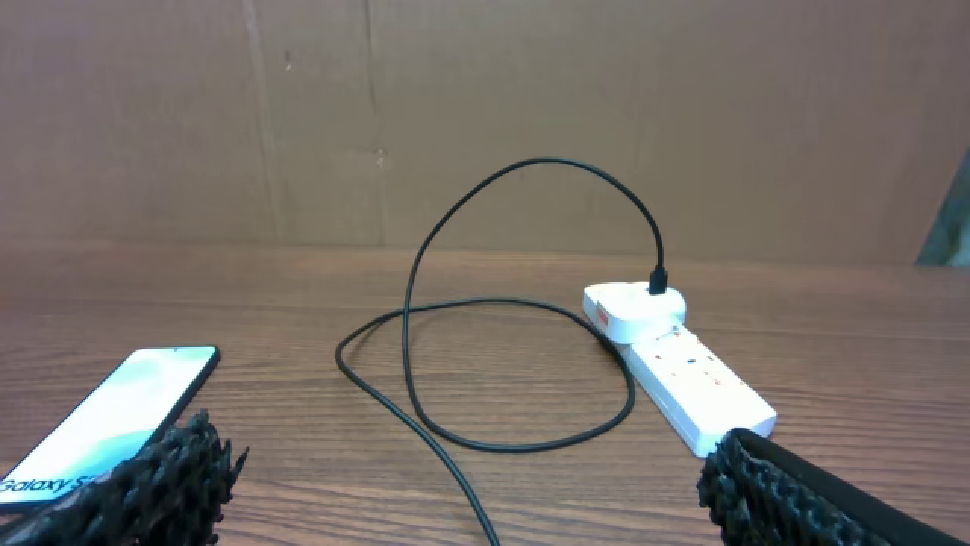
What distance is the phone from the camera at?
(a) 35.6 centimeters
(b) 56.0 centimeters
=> a
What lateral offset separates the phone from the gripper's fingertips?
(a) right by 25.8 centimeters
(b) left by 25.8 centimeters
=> b
